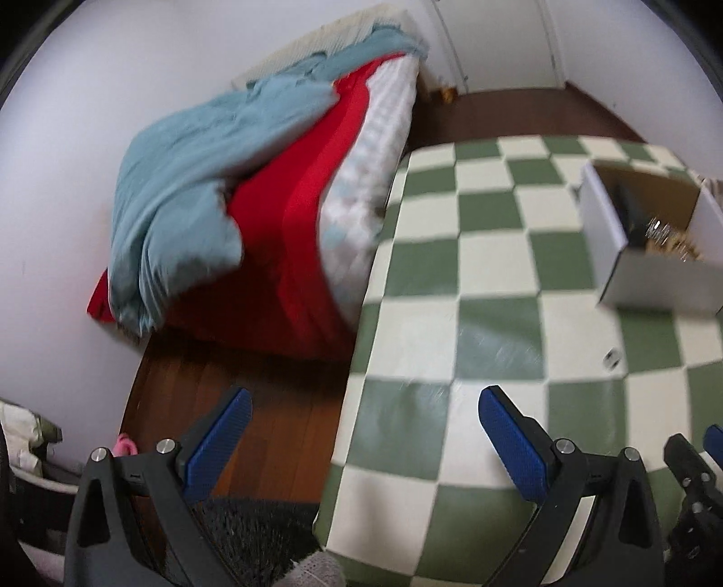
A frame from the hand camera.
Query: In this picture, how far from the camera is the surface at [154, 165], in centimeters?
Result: 49
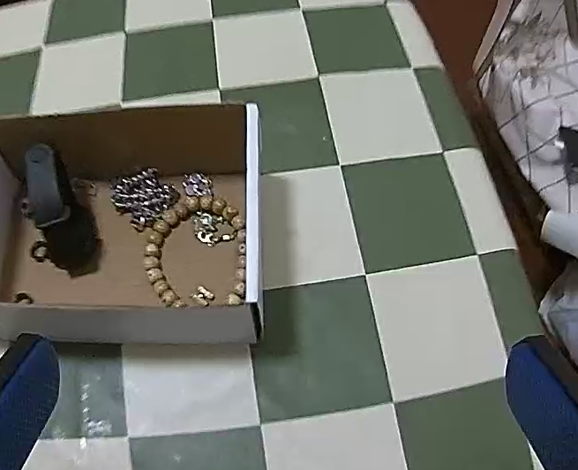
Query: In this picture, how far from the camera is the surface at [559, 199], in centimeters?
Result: 67
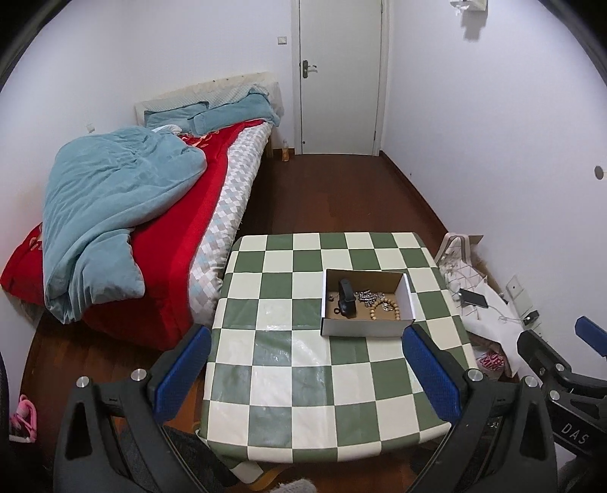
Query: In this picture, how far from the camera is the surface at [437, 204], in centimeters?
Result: 139
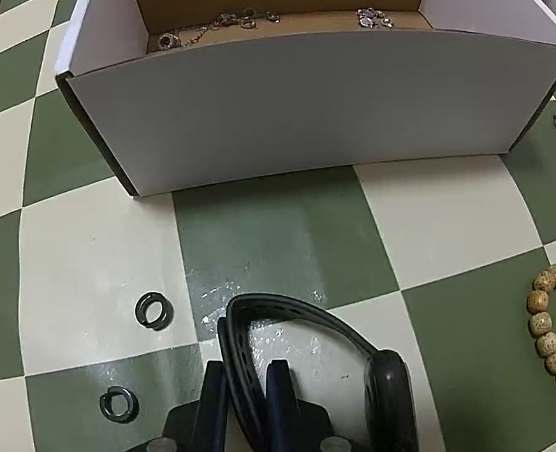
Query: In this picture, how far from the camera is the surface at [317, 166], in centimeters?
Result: 16
